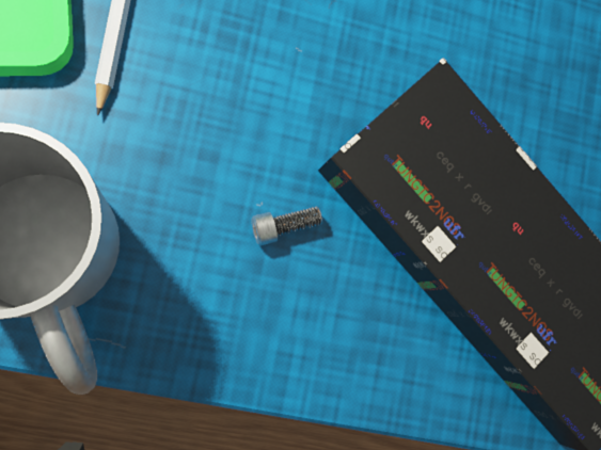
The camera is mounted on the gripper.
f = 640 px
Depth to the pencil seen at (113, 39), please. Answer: 323 millimeters
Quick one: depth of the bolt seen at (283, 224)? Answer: 324 millimeters
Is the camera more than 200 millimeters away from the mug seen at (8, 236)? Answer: yes
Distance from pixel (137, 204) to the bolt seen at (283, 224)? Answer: 74 millimeters
